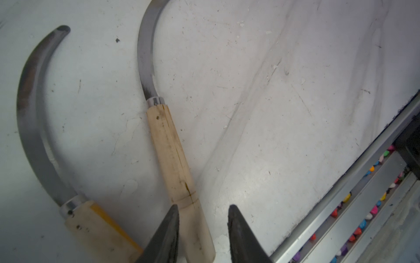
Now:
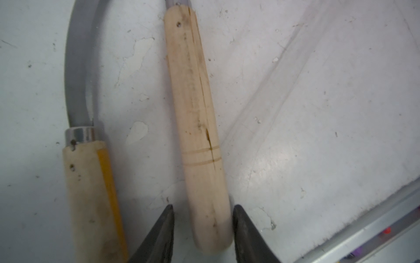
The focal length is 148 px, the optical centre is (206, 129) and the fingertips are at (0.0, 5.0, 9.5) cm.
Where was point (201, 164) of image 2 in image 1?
[185, 207]
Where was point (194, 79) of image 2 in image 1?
[172, 151]
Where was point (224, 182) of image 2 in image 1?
[202, 216]
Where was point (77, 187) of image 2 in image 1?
[89, 235]
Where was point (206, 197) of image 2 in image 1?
[192, 229]
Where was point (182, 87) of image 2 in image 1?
[165, 158]
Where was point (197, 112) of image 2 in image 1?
[178, 173]
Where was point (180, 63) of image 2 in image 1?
[161, 142]
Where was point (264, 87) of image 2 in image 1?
[219, 145]
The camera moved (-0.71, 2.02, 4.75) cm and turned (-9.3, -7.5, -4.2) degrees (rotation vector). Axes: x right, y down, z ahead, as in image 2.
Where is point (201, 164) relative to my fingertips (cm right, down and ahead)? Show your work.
In image 1: (185, 207)
Lens distortion: small, but non-square pixels can throw off triangulation
Depth by eye ≈ 8.1 cm
Right of the camera = (x - centre x) · depth / focal length = (201 - 206) · 8.1 / 148 = -0.3 cm
Down from the camera = (y - centre y) · depth / focal length = (164 - 129) · 8.1 / 148 = 1.9 cm
From the fingertips = (right, down, depth) - fingertips = (-0.3, 1.9, 8.1) - (0.0, 5.0, 9.5) = (-0.3, -3.1, -1.4) cm
Would the fingertips close on that exact spot? no
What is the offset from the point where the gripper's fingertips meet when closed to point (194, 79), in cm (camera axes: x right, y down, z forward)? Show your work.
In image 1: (172, 151)
Lens distortion: small, but non-square pixels can throw off triangulation
Depth by eye ≈ 8.2 cm
Right of the camera ≈ -0.7 cm
Down from the camera ≈ -2.6 cm
From the fingertips = (right, down, depth) - fingertips = (-0.7, -2.6, 8.2) - (0.0, 5.0, 9.5) = (-0.7, -7.6, -1.3) cm
Would the fingertips close on that exact spot? no
